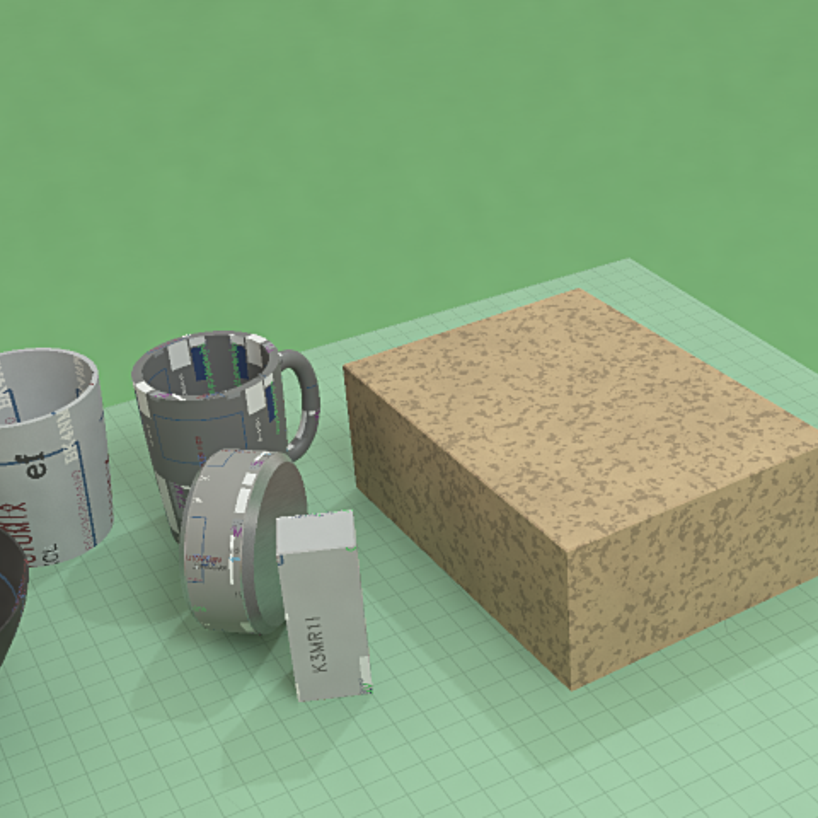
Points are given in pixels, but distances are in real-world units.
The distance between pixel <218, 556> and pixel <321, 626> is 0.057 m.
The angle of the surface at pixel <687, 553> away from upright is 0 deg.
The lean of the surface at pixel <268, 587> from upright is 0 deg.
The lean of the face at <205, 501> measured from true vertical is 59 deg.
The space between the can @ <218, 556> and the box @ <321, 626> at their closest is 0.013 m.
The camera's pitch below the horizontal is 30 deg.
